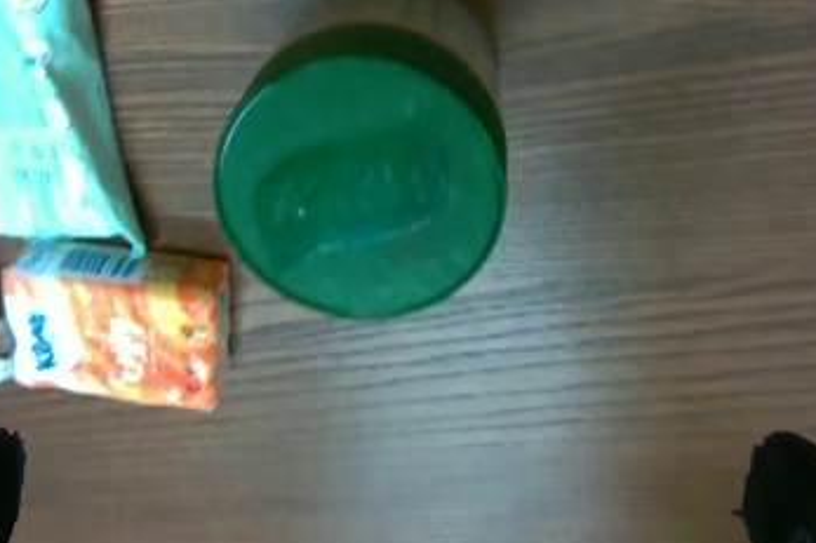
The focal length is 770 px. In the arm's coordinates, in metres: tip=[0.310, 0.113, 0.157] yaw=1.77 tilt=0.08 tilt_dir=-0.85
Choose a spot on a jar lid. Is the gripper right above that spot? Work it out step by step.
Jar lid: at (363, 144)
Going straight down, the gripper lands at: (414, 182)
Offset right in the image ≈ -0.012 m
Offset up in the image ≈ 0.008 m
Image right, in the arm's axes = (cos(yaw), sin(yaw)) = (cos(1.77), sin(1.77)) = (-0.198, 0.980)
Image up, in the arm's axes = (-sin(yaw), cos(yaw)) = (-0.980, -0.198)
Move = offset right × image right + offset up × image up = -0.012 × (-0.198, 0.980) + 0.008 × (-0.980, -0.198) = (-0.005, -0.013) m
Target = tip + move = (0.310, 0.113) + (-0.005, -0.013) = (0.305, 0.100) m
Distance to move = √((-0.005)² + (-0.013)²) = 0.014 m
Lined up (within 0.02 m)? 0.014 < 0.02, so yes
